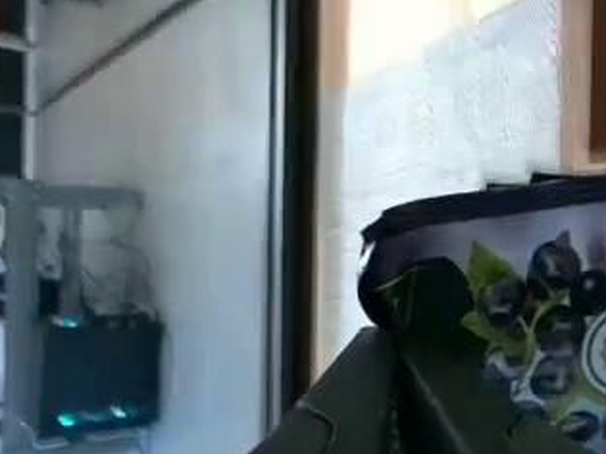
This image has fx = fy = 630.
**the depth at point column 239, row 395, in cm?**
Estimated at 212.6 cm.

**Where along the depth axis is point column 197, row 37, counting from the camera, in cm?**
Its depth is about 251.5 cm.

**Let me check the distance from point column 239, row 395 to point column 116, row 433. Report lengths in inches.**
Best guess: 32.8 in.

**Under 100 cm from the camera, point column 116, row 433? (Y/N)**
N

